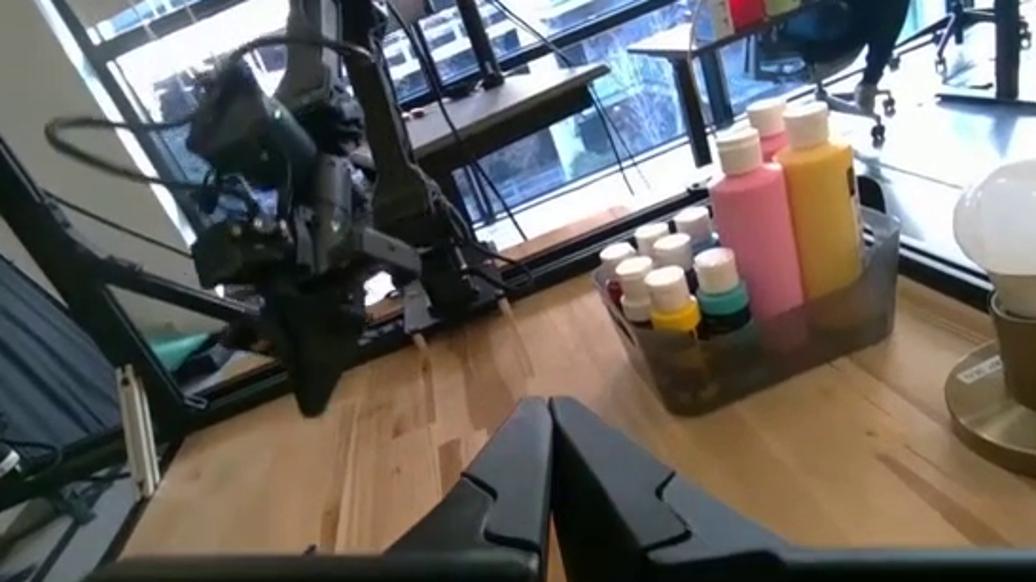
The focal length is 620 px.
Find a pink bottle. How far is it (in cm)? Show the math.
Location: (754, 226)
Edges: (735, 129), (770, 315)
Size in pixels = √((770 - 735)² + (315 - 129)²) = 189 px
Physical size ≈ 13.1 cm
Distance from the camera = focal length × physical size / size in pixels = 620 × 13.1 / 189 = 43.0 cm
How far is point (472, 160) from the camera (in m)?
1.086
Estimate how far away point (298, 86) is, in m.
0.490
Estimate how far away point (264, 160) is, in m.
0.414
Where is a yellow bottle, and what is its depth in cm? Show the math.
Location: (817, 160)
Edges: (803, 104), (841, 286)
Size in pixels = √((841 - 803)² + (286 - 104)²) = 186 px
Physical size ≈ 12.9 cm
Distance from the camera = focal length × physical size / size in pixels = 620 × 12.9 / 186 = 43.0 cm
